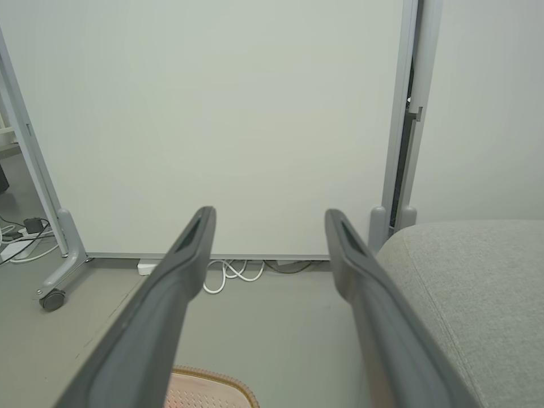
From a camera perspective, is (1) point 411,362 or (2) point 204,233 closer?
(1) point 411,362

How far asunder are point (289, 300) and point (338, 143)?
18.07 inches

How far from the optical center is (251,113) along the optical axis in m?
0.69

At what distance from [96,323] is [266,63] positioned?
32.28 inches

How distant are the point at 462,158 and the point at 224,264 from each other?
767 mm

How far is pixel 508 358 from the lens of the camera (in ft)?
0.79

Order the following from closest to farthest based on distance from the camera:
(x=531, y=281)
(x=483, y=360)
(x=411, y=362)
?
(x=411, y=362), (x=483, y=360), (x=531, y=281)

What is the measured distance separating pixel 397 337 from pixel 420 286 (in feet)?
1.15

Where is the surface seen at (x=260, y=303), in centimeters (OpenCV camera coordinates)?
(-3.5, 28.6, 79.8)

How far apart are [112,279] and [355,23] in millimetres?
1019

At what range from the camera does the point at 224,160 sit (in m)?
0.75

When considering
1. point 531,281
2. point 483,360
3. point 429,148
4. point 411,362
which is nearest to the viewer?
point 411,362

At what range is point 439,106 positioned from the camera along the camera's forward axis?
0.64 meters

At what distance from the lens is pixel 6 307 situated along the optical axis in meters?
0.83

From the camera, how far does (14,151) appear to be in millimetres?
2421

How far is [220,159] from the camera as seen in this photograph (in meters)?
0.75

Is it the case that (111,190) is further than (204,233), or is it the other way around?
(111,190)

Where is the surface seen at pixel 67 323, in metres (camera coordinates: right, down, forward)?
(-0.576, 0.338, 0.766)

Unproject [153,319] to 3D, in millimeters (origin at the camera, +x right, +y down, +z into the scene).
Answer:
(-28, 27, 65)

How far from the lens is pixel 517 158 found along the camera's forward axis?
669 mm

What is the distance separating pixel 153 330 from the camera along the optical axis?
0.06 metres

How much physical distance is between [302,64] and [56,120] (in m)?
0.68

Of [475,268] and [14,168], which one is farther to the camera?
[14,168]
